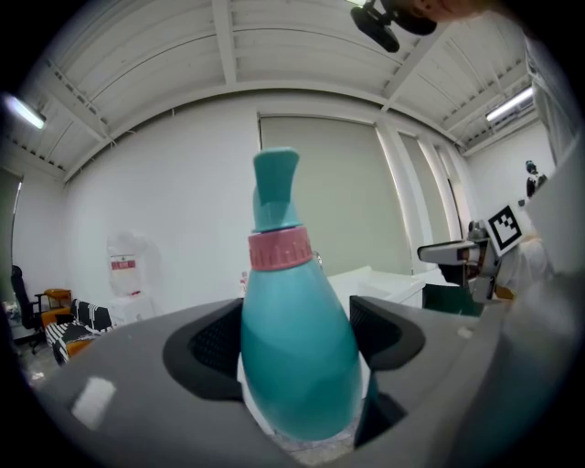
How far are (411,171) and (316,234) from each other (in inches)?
53.86

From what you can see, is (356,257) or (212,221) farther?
(356,257)

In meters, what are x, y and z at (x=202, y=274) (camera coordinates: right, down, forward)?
(-0.637, 0.294, 0.841)

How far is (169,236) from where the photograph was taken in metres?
0.842

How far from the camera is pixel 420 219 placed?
114.3cm

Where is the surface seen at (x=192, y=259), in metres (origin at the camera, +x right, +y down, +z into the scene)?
(-0.721, 0.188, 0.845)

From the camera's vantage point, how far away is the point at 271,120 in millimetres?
1247

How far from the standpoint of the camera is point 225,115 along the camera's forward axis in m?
1.025

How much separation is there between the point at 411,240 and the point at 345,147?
1.258 metres

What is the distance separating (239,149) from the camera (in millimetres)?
989

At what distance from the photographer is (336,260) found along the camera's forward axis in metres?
1.137

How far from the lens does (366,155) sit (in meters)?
1.333

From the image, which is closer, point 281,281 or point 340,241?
point 281,281

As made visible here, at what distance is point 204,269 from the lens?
2.780 feet

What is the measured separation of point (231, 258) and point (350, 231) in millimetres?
996

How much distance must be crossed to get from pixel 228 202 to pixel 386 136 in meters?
1.926

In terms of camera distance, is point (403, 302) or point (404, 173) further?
point (404, 173)
